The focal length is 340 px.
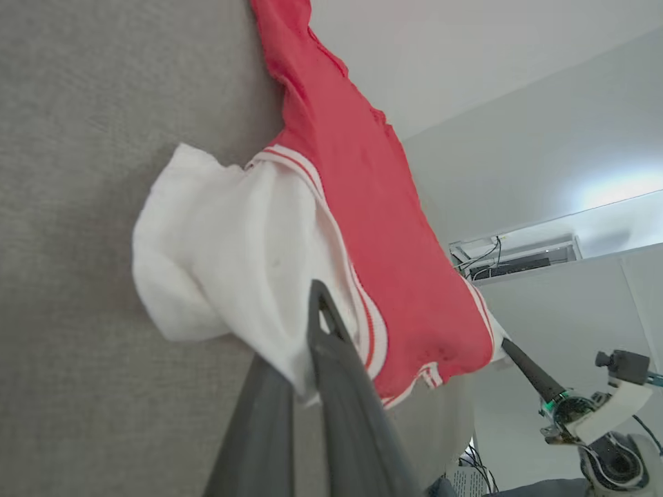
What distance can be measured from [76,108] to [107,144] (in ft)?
0.059

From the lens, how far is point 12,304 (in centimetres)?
10.3

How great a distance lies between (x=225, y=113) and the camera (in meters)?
0.203

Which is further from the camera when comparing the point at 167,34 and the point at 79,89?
the point at 167,34

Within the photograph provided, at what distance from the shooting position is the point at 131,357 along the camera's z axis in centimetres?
13.1

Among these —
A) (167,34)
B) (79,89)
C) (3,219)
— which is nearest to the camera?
(3,219)

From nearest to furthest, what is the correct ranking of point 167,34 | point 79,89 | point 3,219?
point 3,219, point 79,89, point 167,34

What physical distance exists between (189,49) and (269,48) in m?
0.073

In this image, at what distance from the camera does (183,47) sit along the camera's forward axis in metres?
0.188

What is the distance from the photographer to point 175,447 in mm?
143

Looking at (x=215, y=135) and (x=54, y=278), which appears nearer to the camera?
(x=54, y=278)

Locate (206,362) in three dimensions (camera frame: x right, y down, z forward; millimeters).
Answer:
(-59, 54, 159)

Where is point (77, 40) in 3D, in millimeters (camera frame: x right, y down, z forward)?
(-112, -93, 137)

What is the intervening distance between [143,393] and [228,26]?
9.29 inches

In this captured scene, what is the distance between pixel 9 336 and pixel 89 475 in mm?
58

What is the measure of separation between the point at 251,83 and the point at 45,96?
136 millimetres

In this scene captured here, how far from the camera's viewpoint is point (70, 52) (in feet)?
0.437

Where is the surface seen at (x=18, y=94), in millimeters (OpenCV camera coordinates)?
(-117, -58, 114)

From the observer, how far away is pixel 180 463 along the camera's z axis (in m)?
0.144

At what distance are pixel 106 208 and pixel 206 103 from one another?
0.093 m

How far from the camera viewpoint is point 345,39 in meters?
0.536

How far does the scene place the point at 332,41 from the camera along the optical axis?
53.5 cm

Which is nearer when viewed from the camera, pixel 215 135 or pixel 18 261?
pixel 18 261
